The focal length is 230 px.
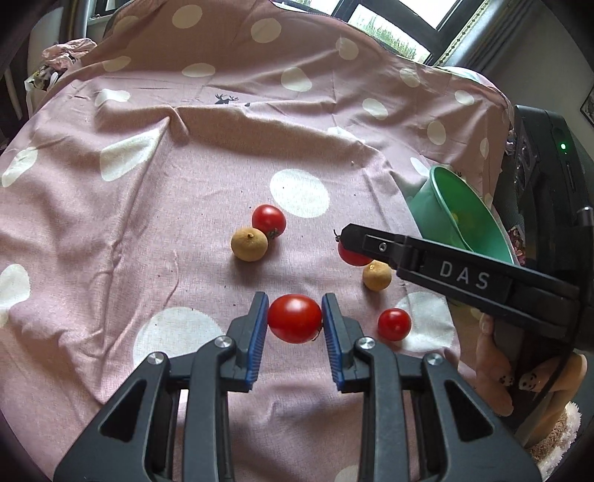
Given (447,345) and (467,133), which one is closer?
(447,345)

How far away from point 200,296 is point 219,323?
23 mm

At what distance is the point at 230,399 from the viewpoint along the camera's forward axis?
0.10 m

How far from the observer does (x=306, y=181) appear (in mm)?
253

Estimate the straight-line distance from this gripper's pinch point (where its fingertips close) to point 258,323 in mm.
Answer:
40

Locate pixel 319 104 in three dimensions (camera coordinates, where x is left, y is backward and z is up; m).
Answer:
(-0.040, -0.362, 0.255)

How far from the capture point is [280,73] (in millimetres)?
355

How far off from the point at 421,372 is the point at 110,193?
0.720ft

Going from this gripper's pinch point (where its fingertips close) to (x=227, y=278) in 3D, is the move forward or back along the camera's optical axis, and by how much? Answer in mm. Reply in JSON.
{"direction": "forward", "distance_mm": 31}

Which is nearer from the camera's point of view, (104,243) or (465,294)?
(465,294)

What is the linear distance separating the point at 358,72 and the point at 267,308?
571 millimetres

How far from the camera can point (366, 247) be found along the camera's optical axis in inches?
5.21

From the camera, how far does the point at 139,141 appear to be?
0.16m

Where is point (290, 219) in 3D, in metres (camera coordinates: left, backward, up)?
(0.007, -0.215, 0.022)

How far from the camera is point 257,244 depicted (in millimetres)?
162

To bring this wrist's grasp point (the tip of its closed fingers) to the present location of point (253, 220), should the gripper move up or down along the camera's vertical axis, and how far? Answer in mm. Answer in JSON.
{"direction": "up", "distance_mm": 52}

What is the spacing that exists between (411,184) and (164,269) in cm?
33.3

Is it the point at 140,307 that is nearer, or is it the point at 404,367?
the point at 404,367

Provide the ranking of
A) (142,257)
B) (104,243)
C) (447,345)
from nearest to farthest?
(104,243) < (142,257) < (447,345)

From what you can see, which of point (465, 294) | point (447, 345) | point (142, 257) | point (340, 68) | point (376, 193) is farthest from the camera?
point (340, 68)

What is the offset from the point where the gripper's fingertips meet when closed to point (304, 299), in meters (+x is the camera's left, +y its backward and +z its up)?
(-0.004, 0.016, 0.006)

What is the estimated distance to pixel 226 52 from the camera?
0.34 m

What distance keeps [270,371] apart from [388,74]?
0.67 m

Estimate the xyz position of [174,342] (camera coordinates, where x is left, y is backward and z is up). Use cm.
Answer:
(8.0, -12.2, -6.5)

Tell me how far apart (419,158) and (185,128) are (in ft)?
1.59

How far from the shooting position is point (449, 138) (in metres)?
0.48

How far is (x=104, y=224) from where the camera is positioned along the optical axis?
4.48 inches
